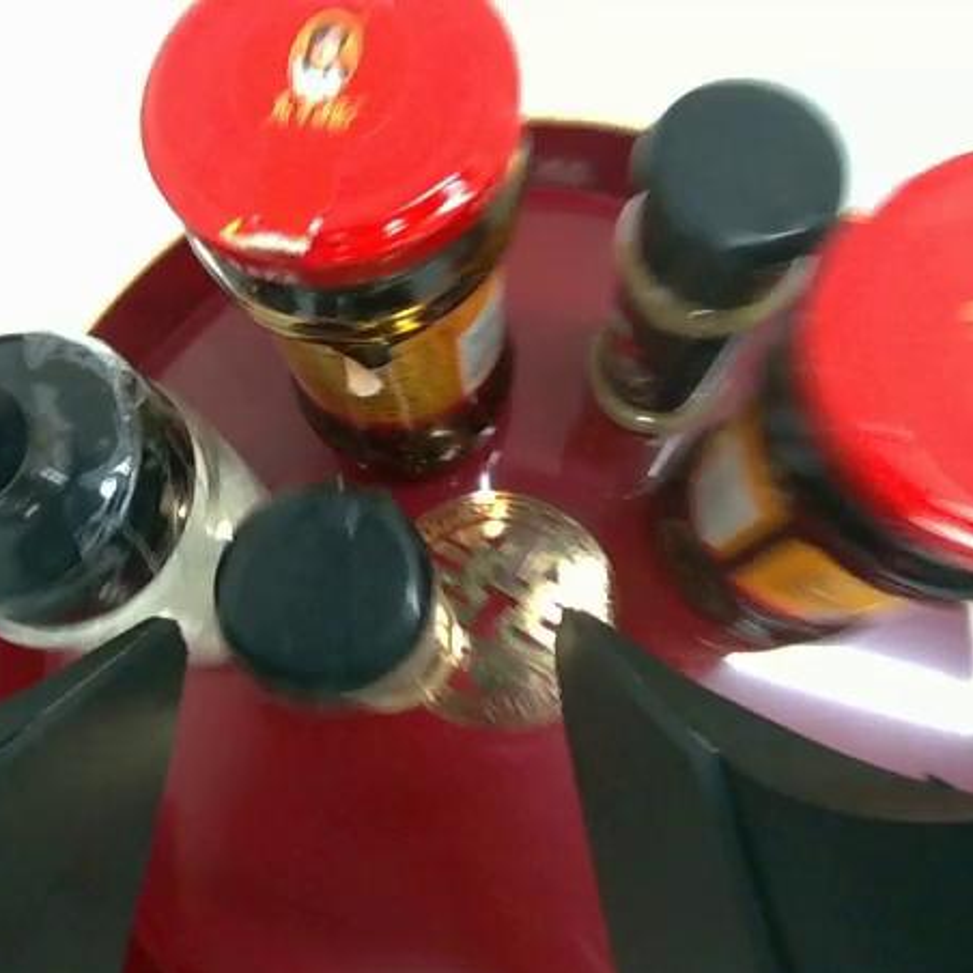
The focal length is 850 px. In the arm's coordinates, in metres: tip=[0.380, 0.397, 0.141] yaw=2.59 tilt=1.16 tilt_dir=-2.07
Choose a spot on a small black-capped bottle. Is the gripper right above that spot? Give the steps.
Small black-capped bottle: pixel (323, 586)
Spot straight below the gripper: (367, 633)
Offset right in the image ≈ -0.007 m
Offset up in the image ≈ 0.008 m
Image right, in the arm's axes = (cos(yaw), sin(yaw)) = (cos(2.59), sin(2.59)) = (-0.852, 0.524)
Image up, in the arm's axes = (-sin(yaw), cos(yaw)) = (-0.524, -0.852)
Move = offset right * image right + offset up * image up = -0.007 * (-0.852, 0.524) + 0.008 * (-0.524, -0.852) = (0.002, -0.010) m
New position = tip + move = (0.380, 0.397) + (0.002, -0.010) = (0.382, 0.387) m
Length of the move = sqrt(0.002^2 + (-0.010)^2) = 0.010 m
Lined up (within 0.02 m)? 0.010 < 0.02, so yes
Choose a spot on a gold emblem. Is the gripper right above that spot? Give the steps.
Gold emblem: pixel (532, 614)
Spot straight below the gripper: (367, 633)
Offset right in the image ≈ 0.033 m
Offset up in the image ≈ 0.021 m
Image right, in the arm's axes = (cos(yaw), sin(yaw)) = (cos(2.59), sin(2.59)) = (-0.852, 0.524)
Image up, in the arm's axes = (-sin(yaw), cos(yaw)) = (-0.524, -0.852)
Move = offset right * image right + offset up * image up = 0.033 * (-0.852, 0.524) + 0.021 * (-0.524, -0.852) = (-0.039, -0.001) m
New position = tip + move = (0.380, 0.397) + (-0.039, -0.001) = (0.341, 0.396) m
Length of the move = sqrt((-0.039)^2 + (-0.001)^2) = 0.039 m
Lined up (within 0.02 m)? 0.039 >= 0.02, so no
